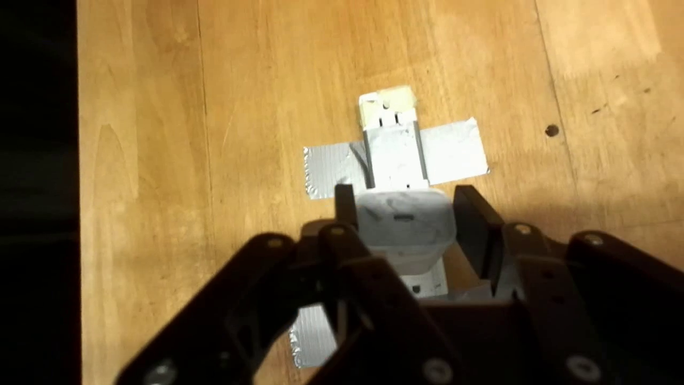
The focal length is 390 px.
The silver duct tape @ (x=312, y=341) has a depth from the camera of 33 centimeters.
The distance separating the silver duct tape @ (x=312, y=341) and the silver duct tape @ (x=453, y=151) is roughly 20 centimeters.
